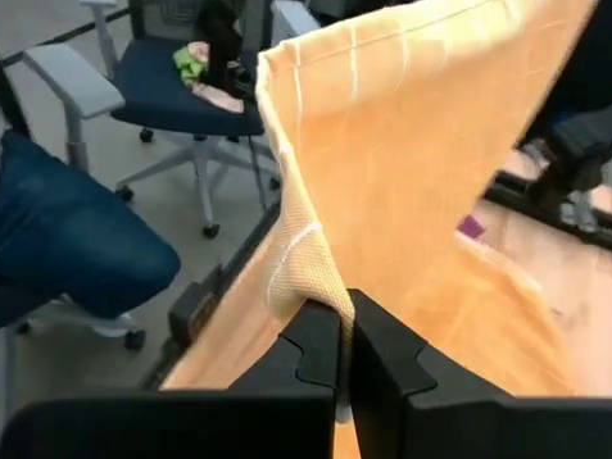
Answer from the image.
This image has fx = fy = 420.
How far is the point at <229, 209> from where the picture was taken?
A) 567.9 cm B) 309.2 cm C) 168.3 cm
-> C
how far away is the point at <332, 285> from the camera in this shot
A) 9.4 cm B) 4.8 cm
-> A
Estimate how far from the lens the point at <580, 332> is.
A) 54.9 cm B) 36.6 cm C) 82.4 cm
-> A
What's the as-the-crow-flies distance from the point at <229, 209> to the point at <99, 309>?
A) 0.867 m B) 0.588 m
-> A
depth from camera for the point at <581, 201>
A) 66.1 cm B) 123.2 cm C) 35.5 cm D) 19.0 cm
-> A
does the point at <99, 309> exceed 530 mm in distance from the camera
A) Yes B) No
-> A
